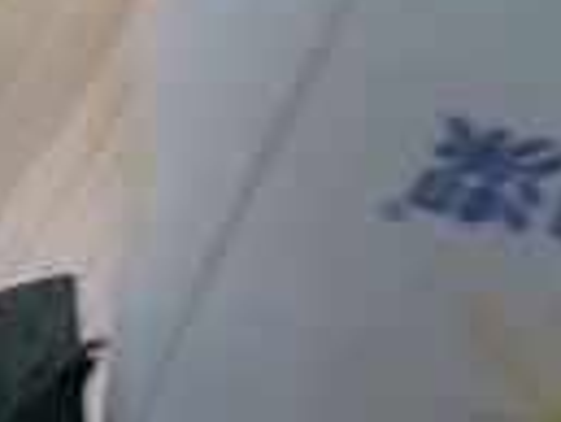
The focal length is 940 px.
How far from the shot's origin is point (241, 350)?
0.067m

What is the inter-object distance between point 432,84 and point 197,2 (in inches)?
0.64

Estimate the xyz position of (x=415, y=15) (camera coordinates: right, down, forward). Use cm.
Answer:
(0.8, -1.1, 5.5)

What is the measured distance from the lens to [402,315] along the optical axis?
2.46 inches

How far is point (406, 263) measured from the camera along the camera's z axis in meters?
0.061

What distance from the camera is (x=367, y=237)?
0.199 feet

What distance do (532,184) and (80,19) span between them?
0.255 m

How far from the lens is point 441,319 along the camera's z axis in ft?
0.204

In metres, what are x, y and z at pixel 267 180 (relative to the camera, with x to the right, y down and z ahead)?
(-0.001, -0.002, 0.062)

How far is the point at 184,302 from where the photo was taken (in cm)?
6.9

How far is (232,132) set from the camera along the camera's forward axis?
0.203ft

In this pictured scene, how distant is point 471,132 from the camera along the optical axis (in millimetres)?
57

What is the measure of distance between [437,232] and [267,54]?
0.015 m

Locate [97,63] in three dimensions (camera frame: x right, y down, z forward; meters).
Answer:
(-0.053, -0.042, 0.284)

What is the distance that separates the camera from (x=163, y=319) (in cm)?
7.1
